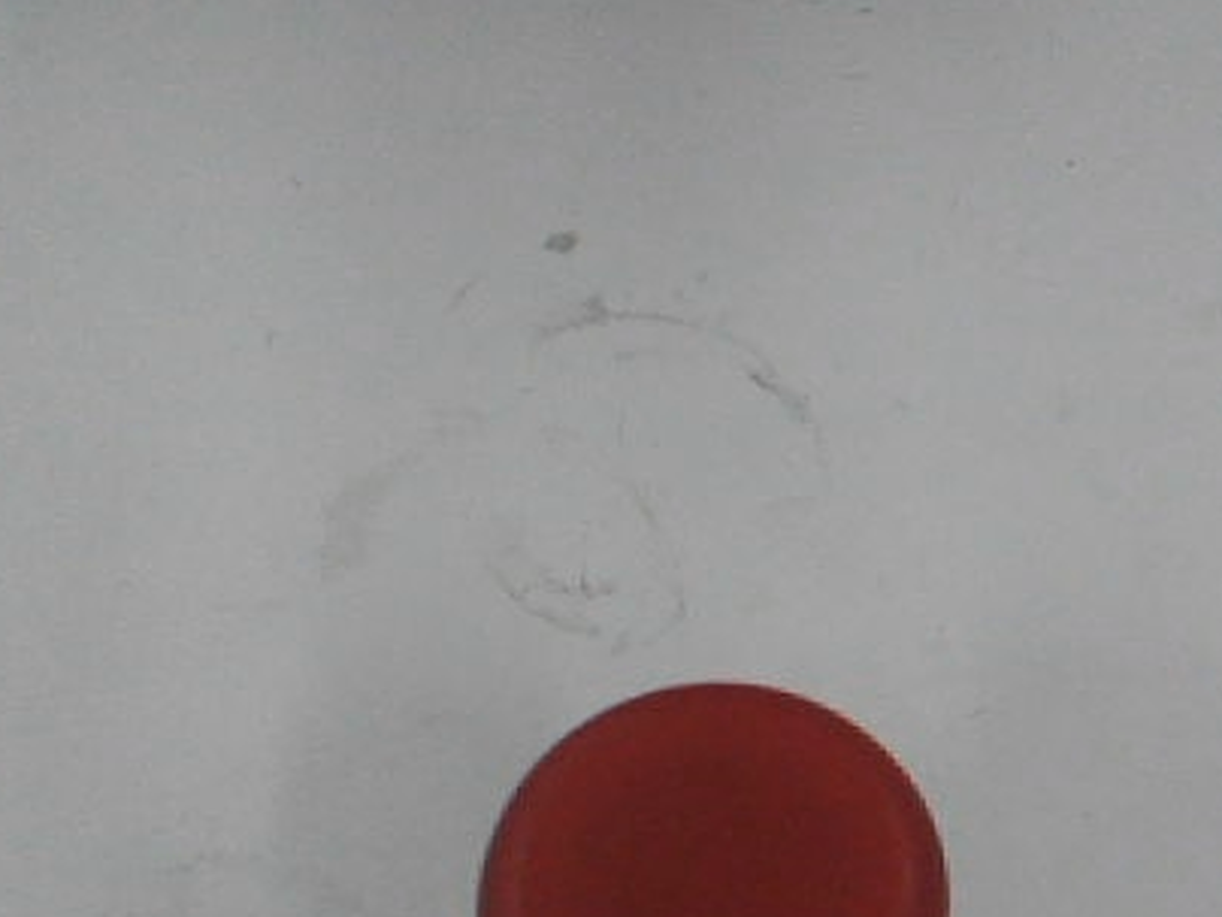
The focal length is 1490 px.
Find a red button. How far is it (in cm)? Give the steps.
Location: (715, 888)
Opposite edges: (482, 909), (945, 909)
Size in the image = 945 − 482 = 463 px
True size ≈ 3.8 cm
Distance = focal length × true size ÷ size in the image = 1490 × 3.8 ÷ 463 = 12.2 cm
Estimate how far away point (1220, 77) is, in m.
0.270
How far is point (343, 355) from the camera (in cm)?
24.6
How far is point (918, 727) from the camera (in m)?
0.213
